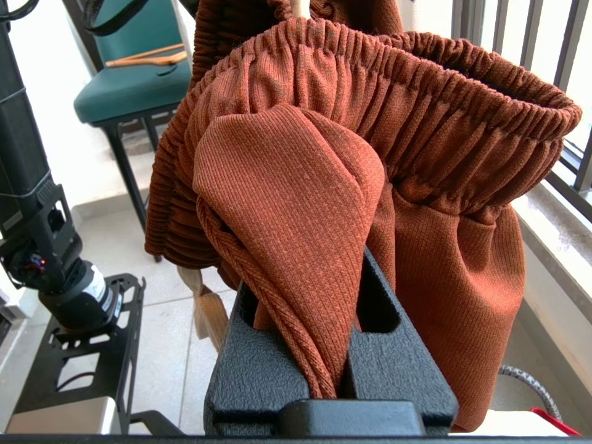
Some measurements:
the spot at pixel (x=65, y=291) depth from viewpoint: 52.3 cm
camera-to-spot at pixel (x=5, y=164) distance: 36.9 cm
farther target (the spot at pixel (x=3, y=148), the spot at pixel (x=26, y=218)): the spot at pixel (x=26, y=218)
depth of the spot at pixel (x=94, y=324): 58.9 cm
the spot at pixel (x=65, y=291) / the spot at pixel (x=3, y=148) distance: 23.5 cm
